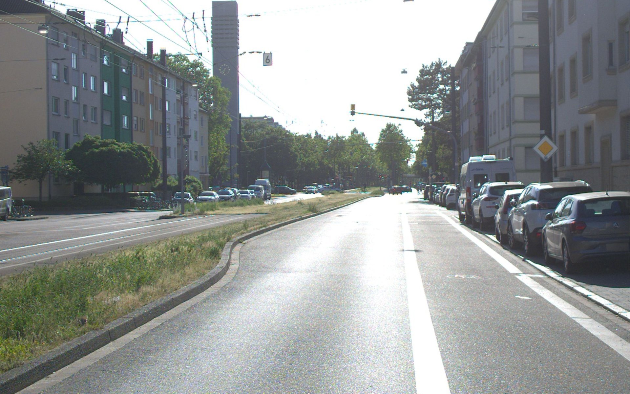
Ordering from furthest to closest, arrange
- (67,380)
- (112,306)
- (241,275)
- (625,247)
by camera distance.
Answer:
(625,247), (241,275), (112,306), (67,380)

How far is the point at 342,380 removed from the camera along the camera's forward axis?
894cm

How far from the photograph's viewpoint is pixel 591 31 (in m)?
41.3

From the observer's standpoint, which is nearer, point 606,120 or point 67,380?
point 67,380

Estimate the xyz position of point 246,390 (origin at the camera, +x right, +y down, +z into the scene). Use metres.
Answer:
(-0.50, 1.47, 8.45)

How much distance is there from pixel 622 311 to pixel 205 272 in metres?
6.39

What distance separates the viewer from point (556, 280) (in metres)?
19.8

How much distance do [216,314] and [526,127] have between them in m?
60.0

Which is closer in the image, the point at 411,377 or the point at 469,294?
the point at 411,377

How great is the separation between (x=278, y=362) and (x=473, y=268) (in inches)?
505

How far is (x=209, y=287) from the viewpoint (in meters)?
15.5

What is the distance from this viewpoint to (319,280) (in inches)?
708

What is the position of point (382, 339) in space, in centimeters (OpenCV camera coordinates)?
(71, 149, 1156)

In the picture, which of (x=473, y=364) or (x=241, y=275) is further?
(x=241, y=275)

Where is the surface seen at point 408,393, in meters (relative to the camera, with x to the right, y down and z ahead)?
(0.72, 1.51, 8.49)

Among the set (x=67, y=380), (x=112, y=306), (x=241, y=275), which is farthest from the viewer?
(x=241, y=275)

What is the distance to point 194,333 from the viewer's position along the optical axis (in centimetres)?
1150

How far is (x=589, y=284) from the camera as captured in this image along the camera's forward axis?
18.3 meters

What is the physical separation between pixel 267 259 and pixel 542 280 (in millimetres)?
5732

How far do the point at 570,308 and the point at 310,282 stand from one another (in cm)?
430

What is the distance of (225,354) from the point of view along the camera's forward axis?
10.1m

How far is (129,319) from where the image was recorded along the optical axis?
11.7 metres

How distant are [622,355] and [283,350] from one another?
3255 millimetres
